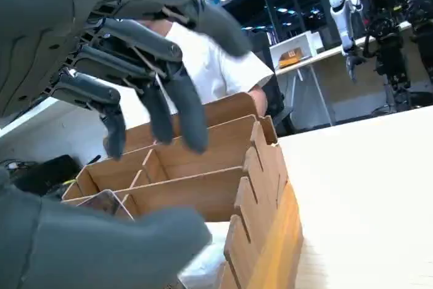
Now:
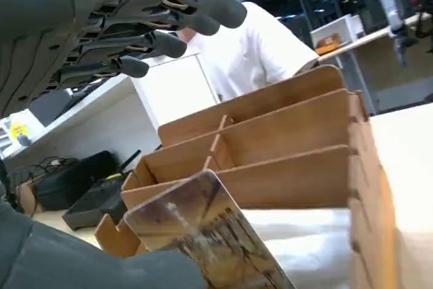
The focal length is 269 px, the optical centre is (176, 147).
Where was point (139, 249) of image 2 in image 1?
hidden
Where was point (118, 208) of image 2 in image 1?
hidden
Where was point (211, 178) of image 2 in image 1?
[110, 197]
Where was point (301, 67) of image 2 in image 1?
[258, 81]
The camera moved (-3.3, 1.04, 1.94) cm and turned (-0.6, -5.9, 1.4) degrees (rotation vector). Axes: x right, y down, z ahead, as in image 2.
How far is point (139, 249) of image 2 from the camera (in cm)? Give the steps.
In image 1: hidden, so can't triangulate
Estimated depth ≈ 25.0 cm
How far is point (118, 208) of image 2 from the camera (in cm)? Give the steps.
In image 1: hidden, so can't triangulate
Estimated depth ≈ 44.7 cm
